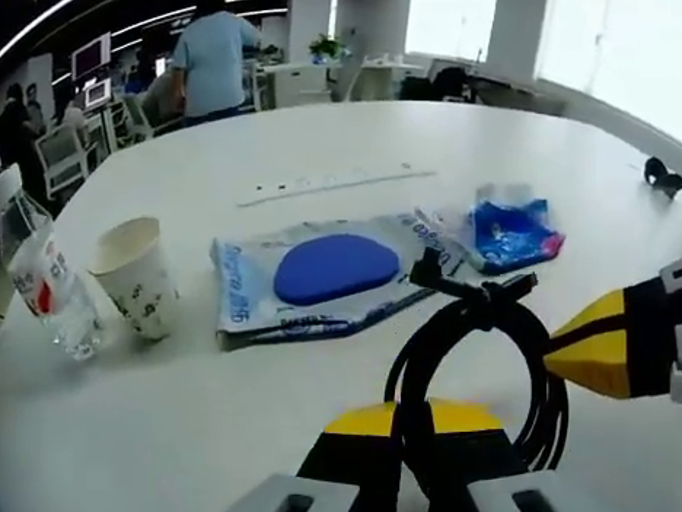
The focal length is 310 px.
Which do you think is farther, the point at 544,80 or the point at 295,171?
the point at 544,80

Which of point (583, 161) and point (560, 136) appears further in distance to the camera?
point (560, 136)

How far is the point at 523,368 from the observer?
0.613 feet

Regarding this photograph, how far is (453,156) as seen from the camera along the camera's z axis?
517mm

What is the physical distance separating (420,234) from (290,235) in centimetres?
12.8

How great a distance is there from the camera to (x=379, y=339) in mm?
219

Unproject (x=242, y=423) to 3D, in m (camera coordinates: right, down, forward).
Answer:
(-0.068, 0.104, 0.170)

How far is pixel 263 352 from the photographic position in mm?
213

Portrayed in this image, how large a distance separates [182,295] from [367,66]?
3.20m

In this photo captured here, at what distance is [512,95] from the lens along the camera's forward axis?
6.311 ft

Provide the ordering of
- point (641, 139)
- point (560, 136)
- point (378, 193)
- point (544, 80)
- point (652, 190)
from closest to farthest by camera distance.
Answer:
point (378, 193) → point (652, 190) → point (560, 136) → point (641, 139) → point (544, 80)

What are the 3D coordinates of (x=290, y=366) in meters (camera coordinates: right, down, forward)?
(-0.037, 0.075, 0.203)

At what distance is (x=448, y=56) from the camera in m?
2.98

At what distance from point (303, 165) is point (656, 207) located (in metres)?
0.78

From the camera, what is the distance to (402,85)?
2.43 m

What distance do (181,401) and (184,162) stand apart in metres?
0.50

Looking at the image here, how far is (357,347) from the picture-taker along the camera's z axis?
213 mm

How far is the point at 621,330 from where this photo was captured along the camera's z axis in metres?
0.09

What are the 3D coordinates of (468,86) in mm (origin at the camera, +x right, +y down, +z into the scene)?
(1032, -1503, 2233)

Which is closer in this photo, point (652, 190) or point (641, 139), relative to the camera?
point (652, 190)

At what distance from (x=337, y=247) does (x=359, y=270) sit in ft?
0.12

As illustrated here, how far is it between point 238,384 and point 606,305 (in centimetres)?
22.5

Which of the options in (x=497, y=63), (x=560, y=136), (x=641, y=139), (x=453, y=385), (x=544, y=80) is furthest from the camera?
(x=497, y=63)
